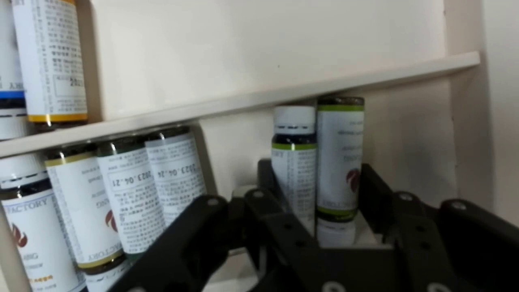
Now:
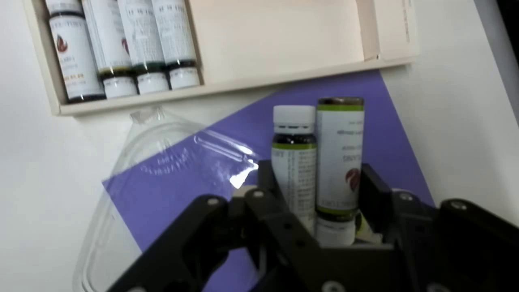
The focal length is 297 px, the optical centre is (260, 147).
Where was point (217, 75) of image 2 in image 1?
hidden
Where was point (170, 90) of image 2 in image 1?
hidden
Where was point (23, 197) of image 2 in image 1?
out of view
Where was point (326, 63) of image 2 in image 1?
hidden
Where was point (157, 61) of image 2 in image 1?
hidden
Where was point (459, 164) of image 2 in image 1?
out of view
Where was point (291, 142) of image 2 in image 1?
moved
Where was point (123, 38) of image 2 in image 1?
[109, 216]
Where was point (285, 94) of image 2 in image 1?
hidden
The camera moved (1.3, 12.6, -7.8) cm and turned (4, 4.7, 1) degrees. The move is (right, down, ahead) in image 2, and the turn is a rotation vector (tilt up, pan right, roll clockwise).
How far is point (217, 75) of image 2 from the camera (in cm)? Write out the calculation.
Same point in image 1: hidden, so can't triangulate
Estimated depth ≈ 24.4 cm
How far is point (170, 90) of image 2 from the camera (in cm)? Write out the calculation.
Same point in image 1: hidden, so can't triangulate
Estimated depth ≈ 23.0 cm
